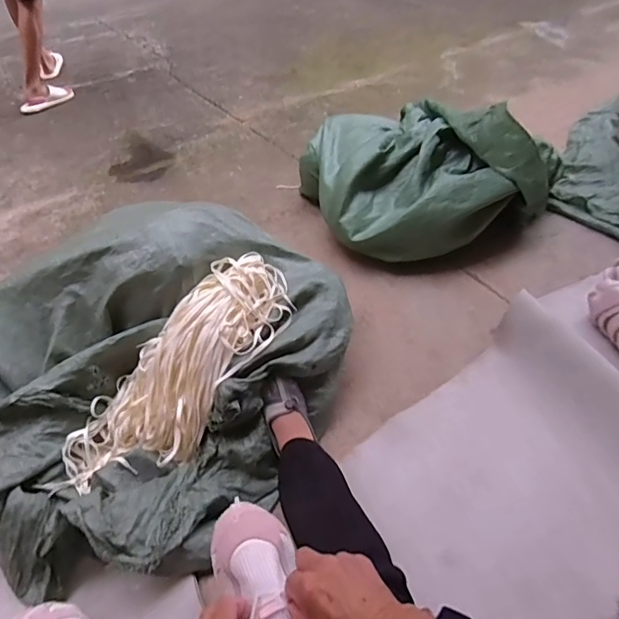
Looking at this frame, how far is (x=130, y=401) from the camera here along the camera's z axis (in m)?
0.903

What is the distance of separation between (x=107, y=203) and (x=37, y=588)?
3.850 ft

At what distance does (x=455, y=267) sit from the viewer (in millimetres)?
1340

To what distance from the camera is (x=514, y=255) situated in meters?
1.398

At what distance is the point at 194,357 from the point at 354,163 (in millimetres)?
742

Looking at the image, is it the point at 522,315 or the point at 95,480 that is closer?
the point at 95,480

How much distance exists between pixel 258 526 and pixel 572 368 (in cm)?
79.3

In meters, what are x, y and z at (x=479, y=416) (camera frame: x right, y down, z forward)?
(0.339, 0.207, 1.056)

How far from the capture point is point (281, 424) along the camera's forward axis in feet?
2.957

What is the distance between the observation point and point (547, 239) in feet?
4.733

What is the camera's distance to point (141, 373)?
2.961 feet

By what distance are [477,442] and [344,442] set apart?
269mm

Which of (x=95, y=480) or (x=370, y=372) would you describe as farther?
(x=370, y=372)

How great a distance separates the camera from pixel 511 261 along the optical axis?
4.566 feet

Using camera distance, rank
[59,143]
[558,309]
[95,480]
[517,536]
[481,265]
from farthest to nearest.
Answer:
[59,143] > [481,265] > [558,309] > [517,536] > [95,480]

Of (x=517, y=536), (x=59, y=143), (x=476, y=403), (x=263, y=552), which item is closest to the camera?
(x=263, y=552)

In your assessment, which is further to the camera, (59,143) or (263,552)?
(59,143)

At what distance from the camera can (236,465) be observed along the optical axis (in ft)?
2.946

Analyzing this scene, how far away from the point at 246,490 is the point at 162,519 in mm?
164

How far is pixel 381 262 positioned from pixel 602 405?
1.896 ft

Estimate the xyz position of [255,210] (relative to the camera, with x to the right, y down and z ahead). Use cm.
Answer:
(-19.3, -34.7, 152.2)

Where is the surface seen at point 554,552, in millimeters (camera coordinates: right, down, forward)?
(405, 401, 922)

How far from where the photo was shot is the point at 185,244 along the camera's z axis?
2.908 feet
